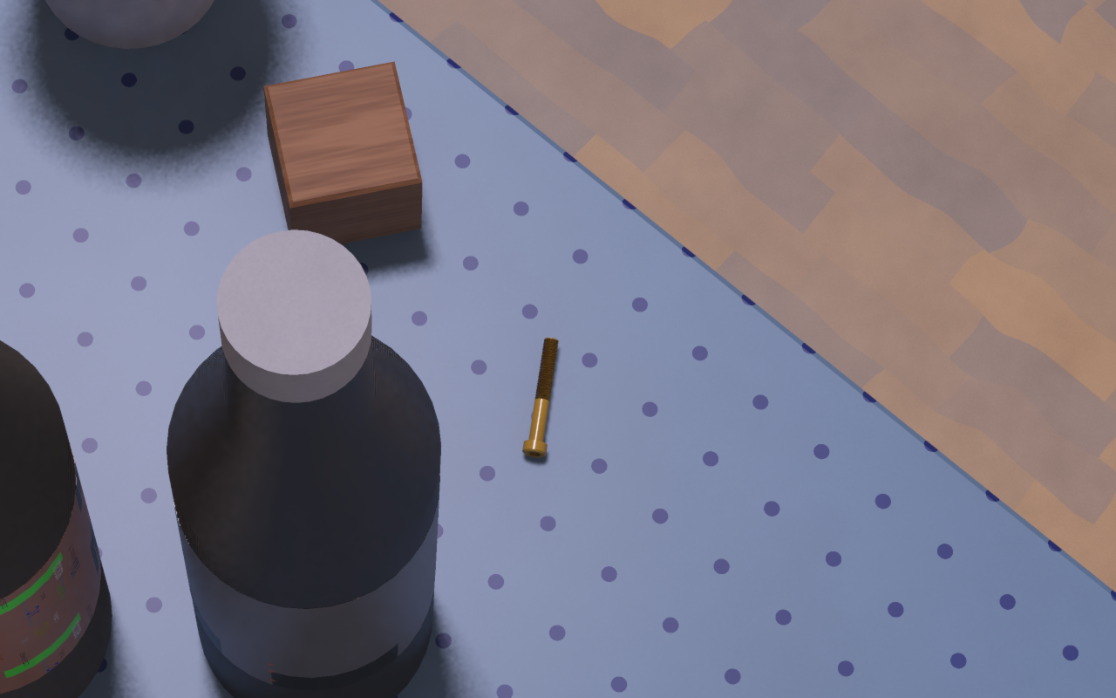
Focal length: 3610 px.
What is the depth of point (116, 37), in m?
0.959
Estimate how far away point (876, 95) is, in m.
1.849
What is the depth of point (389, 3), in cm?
185.3
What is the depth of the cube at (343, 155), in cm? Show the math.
Real span ≈ 4.6 cm
Edge pixels: (328, 74), (360, 239)
Apparent span = √((360 - 328)² + (239 - 74)²) = 168 px
Depth = focal length · real span / apparent span = 3610 · 4.6 / 168 = 98.8 cm
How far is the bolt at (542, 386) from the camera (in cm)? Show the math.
Real span ≈ 3.3 cm
Edge pixels: (533, 457), (550, 337)
Apparent span = √((550 - 533)² + (457 - 337)²) = 121 px
Depth = focal length · real span / apparent span = 3610 · 3.3 / 121 = 98.5 cm
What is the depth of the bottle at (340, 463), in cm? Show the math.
Real span ≈ 5.9 cm
Edge pixels: (167, 463), (439, 463)
Apparent span = 439 - 167 = 272 px
Depth = focal length · real span / apparent span = 3610 · 5.9 / 272 = 78.3 cm
